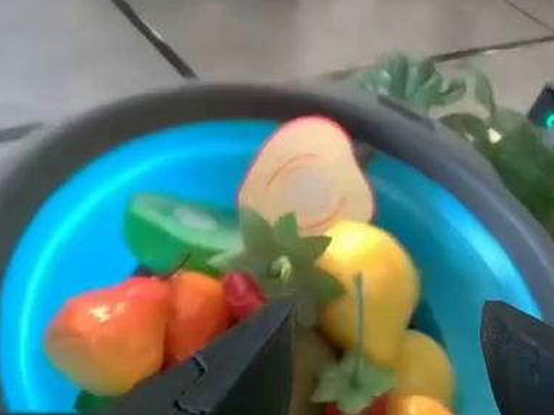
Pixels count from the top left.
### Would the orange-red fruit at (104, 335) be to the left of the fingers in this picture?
Yes

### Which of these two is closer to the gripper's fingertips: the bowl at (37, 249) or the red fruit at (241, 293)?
red fruit

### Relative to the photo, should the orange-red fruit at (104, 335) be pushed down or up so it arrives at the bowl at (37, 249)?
up

